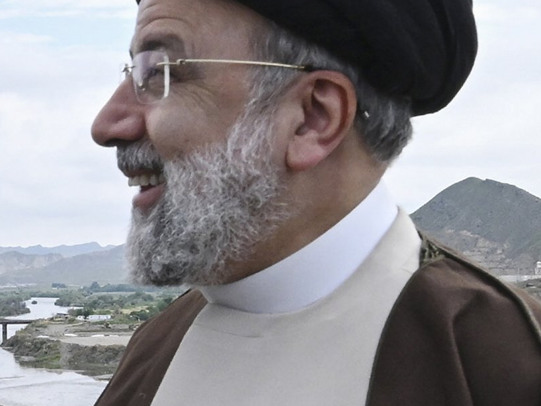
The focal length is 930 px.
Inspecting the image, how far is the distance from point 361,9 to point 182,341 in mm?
514

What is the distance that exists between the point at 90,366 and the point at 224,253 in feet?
127

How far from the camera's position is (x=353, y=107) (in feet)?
3.47

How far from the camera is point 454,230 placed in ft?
246

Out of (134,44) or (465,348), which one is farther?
(134,44)

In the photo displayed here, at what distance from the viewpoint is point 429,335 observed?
0.97 meters

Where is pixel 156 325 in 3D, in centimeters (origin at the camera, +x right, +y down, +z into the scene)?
(-18, 19, 148)

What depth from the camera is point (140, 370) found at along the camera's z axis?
137 centimetres

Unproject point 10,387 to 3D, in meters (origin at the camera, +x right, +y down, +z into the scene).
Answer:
(-9.38, 6.67, 33.12)

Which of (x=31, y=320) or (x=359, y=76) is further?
(x=31, y=320)

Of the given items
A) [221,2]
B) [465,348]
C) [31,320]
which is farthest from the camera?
[31,320]

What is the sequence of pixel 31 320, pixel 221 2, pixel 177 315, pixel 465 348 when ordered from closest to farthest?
pixel 465 348, pixel 221 2, pixel 177 315, pixel 31 320

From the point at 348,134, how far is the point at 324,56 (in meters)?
0.09

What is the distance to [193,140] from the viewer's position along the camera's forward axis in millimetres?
1091

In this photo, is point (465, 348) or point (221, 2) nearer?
point (465, 348)

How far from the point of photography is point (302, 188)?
1076 mm

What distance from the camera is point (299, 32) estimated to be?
1.08 metres

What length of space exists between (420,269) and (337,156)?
0.16m

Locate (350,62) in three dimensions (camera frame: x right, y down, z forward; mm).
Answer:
(91, -161, 1085)

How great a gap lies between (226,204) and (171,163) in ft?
0.29

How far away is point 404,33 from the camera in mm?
1068

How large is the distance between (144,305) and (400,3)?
240ft

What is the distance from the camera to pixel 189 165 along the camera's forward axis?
1095mm
